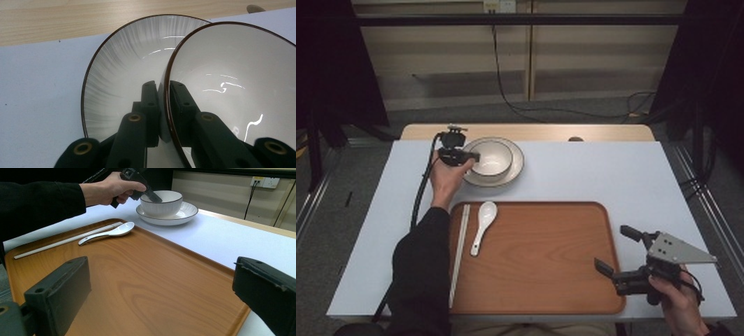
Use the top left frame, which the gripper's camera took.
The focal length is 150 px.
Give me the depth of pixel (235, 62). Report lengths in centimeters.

13.3 cm.

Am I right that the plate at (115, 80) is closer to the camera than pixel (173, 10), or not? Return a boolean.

True

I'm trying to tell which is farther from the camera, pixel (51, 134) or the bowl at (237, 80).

The bowl at (237, 80).

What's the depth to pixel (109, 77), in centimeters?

12.8 cm.

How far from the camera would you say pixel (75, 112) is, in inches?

5.0 in.

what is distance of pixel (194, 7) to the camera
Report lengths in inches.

10.4 in.

